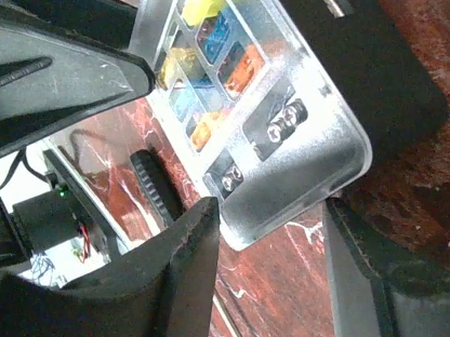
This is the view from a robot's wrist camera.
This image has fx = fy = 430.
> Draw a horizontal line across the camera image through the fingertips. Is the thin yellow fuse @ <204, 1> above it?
Yes.
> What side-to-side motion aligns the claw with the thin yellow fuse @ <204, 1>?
From here, 14 mm left.
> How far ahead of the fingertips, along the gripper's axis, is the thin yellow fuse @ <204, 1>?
It's 26 mm.
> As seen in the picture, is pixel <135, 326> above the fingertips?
No.
